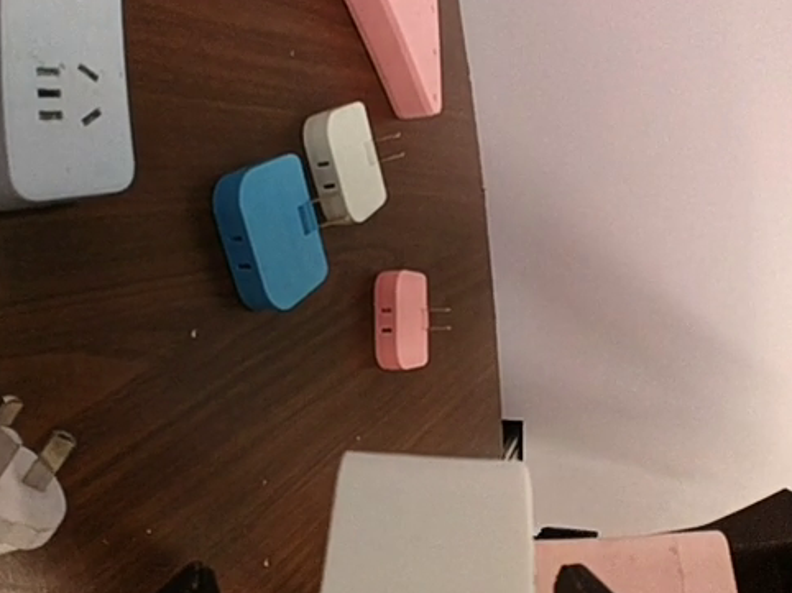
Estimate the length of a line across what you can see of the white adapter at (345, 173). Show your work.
Physical span ≈ 6.4 cm
Edges: (329, 110), (359, 223)
Span in pixels = sqrt((359 - 329)^2 + (223 - 110)^2) = 117 px
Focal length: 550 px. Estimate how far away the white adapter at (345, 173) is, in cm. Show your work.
Depth = focal length * physical span / span in pixels = 550 * 6.4 / 117 = 30.1 cm
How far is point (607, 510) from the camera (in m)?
0.674
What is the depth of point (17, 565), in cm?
13.3
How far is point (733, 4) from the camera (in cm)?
47.9
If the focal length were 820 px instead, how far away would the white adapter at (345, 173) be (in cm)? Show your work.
Depth = focal length * physical span / span in pixels = 820 * 6.4 / 117 = 44.9 cm
